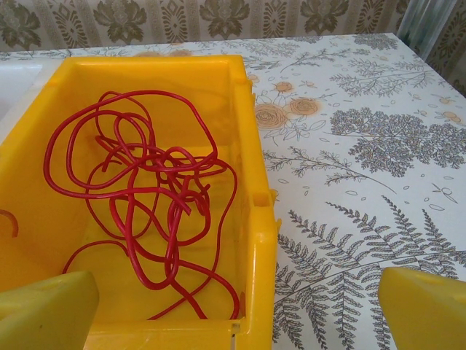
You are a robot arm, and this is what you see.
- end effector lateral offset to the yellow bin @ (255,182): 0.8 cm right
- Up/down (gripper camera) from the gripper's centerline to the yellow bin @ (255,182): Up
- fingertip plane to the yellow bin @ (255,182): 3.7 cm
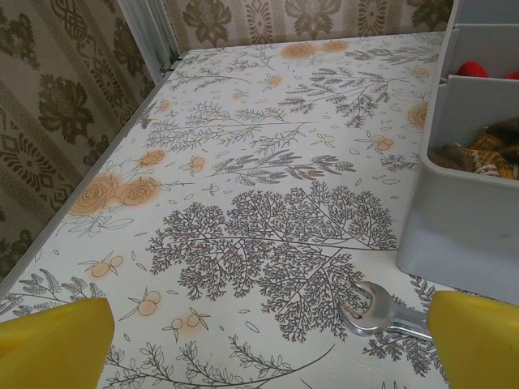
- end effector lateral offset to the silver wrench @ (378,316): 5.4 cm right
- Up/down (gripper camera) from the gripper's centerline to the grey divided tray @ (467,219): Up
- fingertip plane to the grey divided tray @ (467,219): 3.4 cm
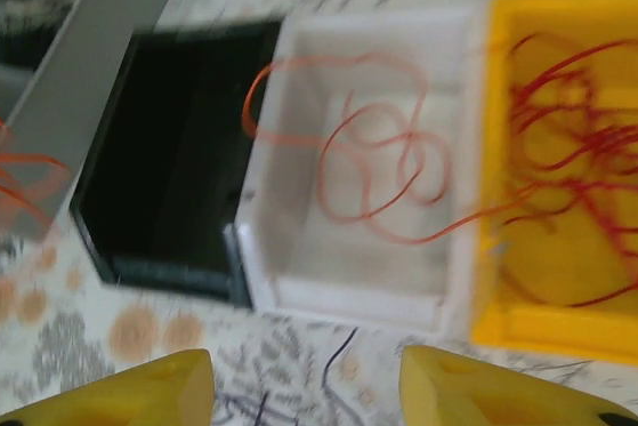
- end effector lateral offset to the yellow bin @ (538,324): 11.1 cm right
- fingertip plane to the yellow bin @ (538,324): 9.3 cm
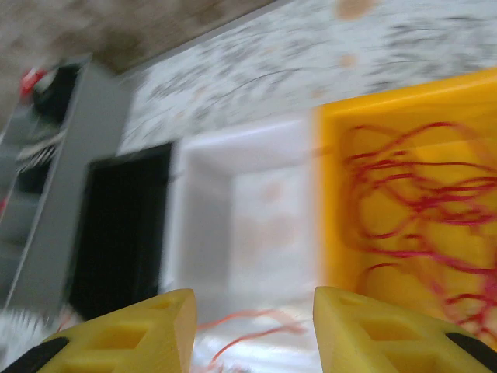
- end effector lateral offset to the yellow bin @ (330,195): 4.8 cm right
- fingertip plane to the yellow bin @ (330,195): 9.6 cm
